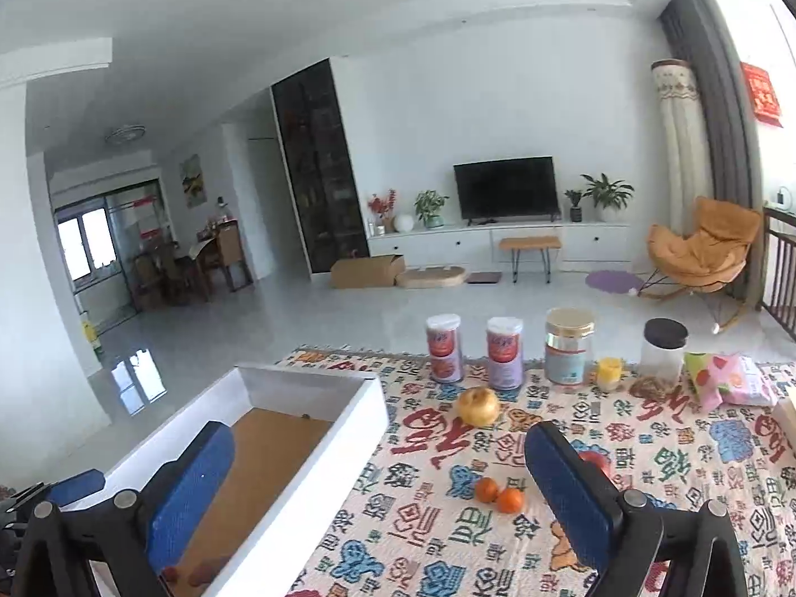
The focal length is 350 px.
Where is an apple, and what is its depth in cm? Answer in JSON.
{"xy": [476, 405], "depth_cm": 46.5}
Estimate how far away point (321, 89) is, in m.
2.677
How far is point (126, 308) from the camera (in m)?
4.216
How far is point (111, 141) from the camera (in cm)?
308.6
